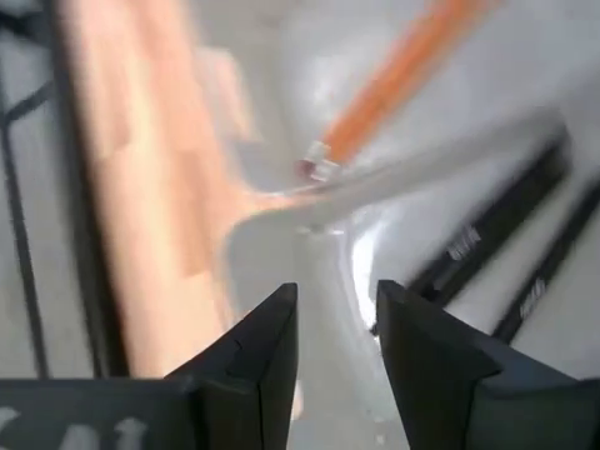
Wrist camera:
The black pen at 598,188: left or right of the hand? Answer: right
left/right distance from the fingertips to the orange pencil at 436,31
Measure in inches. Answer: right 2.6 in
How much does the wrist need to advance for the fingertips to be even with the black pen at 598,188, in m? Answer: roughly 0.089 m
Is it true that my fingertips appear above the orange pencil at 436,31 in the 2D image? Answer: no
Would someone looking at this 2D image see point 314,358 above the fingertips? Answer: no
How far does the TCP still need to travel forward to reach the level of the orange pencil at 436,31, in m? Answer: roughly 0.148 m
